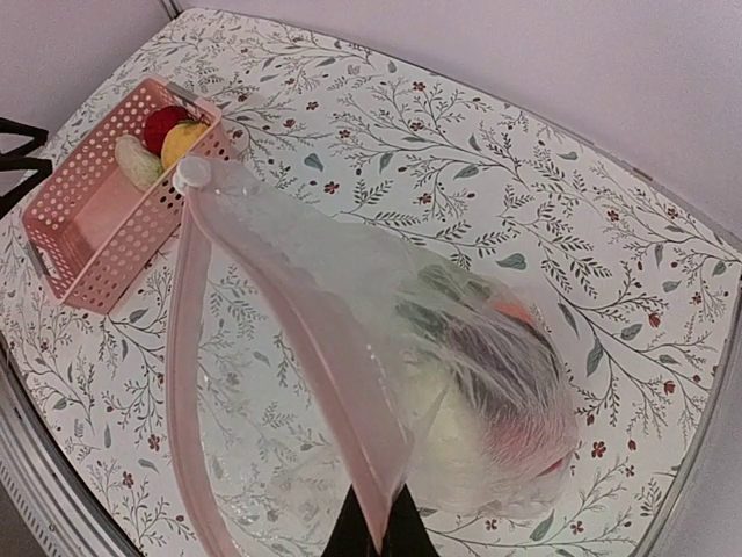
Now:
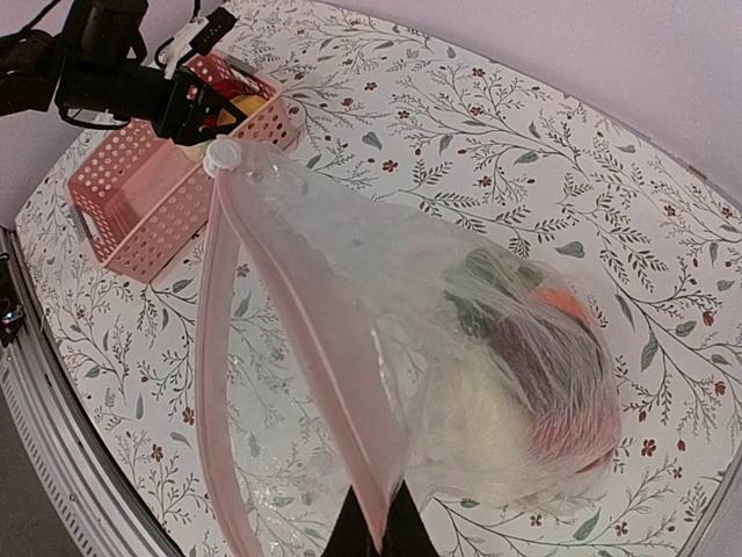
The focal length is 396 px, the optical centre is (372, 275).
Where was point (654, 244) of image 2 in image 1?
[597, 250]
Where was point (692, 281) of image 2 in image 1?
[637, 284]
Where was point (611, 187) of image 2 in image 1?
[552, 196]
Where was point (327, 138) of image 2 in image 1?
[270, 162]
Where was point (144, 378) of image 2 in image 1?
[109, 408]
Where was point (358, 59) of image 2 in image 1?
[300, 78]
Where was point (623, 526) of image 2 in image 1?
[578, 525]
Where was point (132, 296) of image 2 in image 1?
[92, 327]
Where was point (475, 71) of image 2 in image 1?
[416, 85]
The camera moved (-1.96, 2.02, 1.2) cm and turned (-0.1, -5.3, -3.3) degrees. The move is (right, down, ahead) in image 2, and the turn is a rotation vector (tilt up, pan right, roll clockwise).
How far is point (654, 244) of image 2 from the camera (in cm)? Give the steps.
Match in image 1: (597, 250)
Lens distortion: too large to triangulate
Depth ~ 34.5 cm
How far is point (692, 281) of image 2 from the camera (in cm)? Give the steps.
Match in image 1: (637, 284)
Lens distortion: too large to triangulate
Depth ~ 32.2 cm
